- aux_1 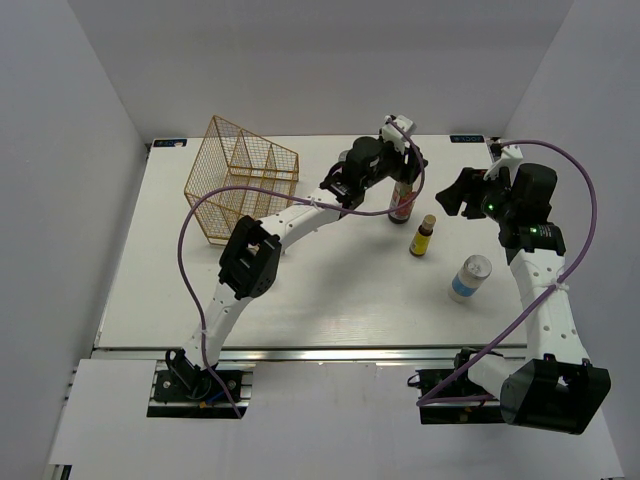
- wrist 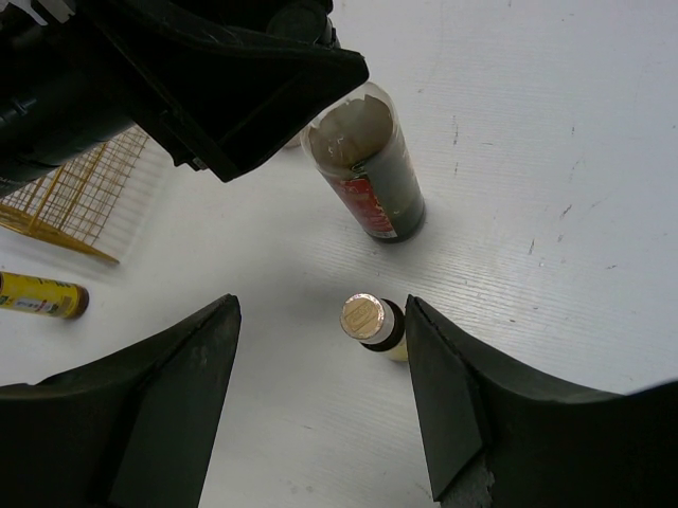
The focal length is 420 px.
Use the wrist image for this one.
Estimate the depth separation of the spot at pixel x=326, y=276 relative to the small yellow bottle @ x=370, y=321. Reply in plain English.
The gap is 181mm.
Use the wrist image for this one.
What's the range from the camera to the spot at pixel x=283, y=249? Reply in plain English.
It's about 445mm away.
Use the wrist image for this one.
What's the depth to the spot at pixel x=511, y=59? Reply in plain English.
Roughly 420mm.
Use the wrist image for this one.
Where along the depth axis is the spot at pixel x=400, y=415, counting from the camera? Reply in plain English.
It's roughly 367mm from the lens.
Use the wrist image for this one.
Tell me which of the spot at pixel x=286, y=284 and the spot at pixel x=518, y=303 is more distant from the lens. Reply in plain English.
The spot at pixel x=286, y=284, it's more distant.
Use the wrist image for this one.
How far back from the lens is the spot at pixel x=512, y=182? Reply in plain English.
The spot at pixel x=512, y=182 sits about 389mm away.
